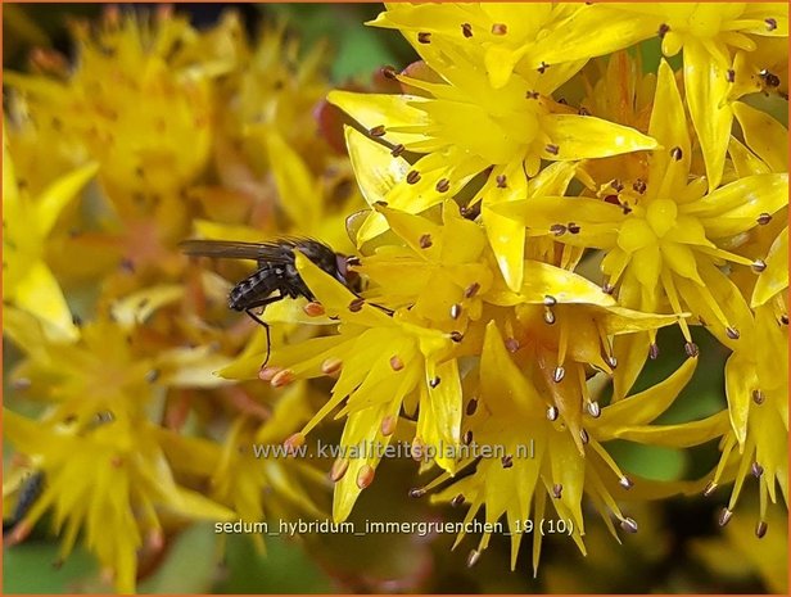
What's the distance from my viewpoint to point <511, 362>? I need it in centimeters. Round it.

7

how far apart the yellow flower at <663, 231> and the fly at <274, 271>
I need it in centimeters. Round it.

2

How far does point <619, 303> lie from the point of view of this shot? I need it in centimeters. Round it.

7

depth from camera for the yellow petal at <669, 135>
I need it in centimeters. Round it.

7

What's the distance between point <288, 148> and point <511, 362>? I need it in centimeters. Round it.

2

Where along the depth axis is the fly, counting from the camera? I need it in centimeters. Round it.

7

